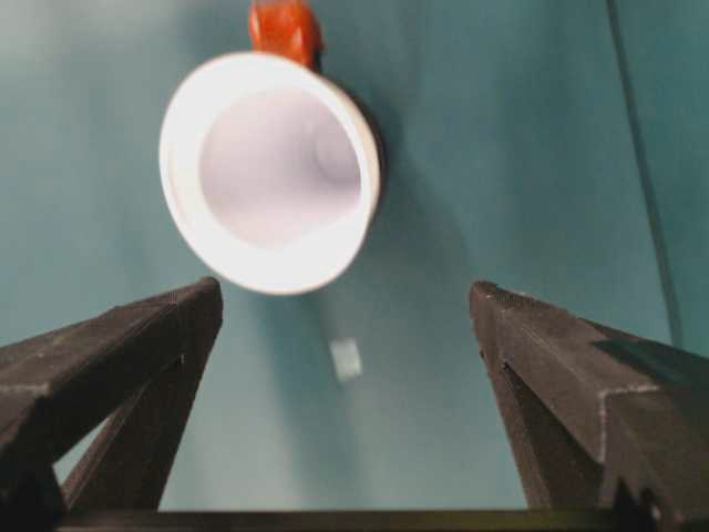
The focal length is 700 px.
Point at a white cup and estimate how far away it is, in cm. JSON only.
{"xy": [269, 157], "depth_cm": 28.0}
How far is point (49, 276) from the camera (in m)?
0.331
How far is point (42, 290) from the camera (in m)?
0.332
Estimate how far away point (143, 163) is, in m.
0.319
